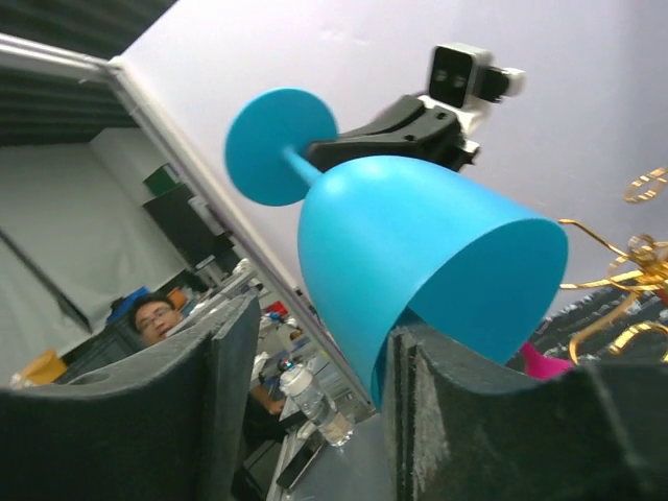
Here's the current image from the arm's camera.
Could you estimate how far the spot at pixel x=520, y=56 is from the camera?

about 0.74 meters

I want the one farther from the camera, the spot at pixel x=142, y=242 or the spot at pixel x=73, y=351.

the spot at pixel x=142, y=242

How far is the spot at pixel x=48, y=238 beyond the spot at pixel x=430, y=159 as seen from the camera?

about 2.77 meters

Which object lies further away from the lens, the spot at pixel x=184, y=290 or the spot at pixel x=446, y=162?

the spot at pixel x=184, y=290

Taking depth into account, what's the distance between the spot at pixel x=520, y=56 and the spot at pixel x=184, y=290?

about 3.55 meters

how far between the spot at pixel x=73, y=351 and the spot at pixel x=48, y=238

about 0.92 meters

